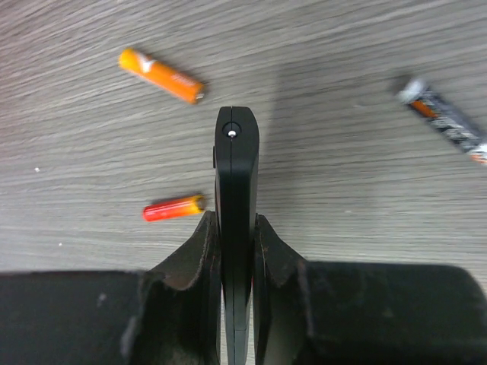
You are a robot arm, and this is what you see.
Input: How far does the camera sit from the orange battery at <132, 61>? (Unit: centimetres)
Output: 13.8cm from the camera.
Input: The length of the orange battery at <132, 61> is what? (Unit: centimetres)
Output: I make the orange battery at <132, 61> about 4.3cm.
